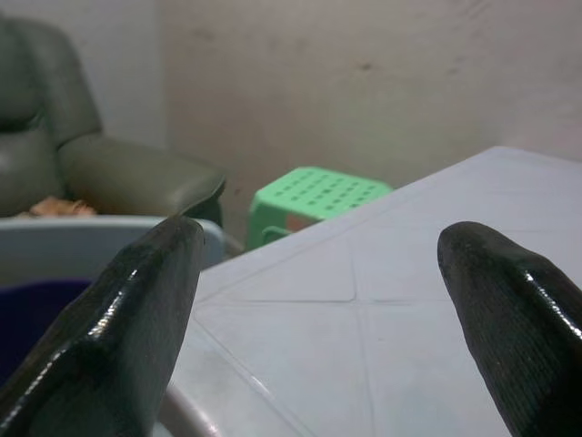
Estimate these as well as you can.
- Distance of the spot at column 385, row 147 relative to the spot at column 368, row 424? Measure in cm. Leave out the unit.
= 79.1
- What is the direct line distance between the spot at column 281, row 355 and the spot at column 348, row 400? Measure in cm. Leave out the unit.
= 4.3
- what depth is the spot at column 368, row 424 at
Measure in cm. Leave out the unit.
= 17.2
